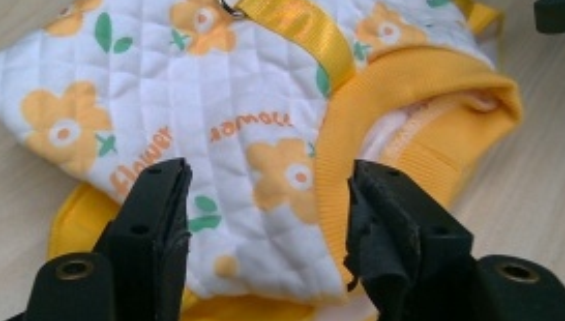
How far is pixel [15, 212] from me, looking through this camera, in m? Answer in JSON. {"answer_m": 0.150}
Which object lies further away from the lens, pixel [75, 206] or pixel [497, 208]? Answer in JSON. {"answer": "pixel [497, 208]"}
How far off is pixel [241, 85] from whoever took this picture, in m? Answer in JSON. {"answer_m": 0.154}
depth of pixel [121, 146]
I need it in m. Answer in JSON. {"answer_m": 0.143}
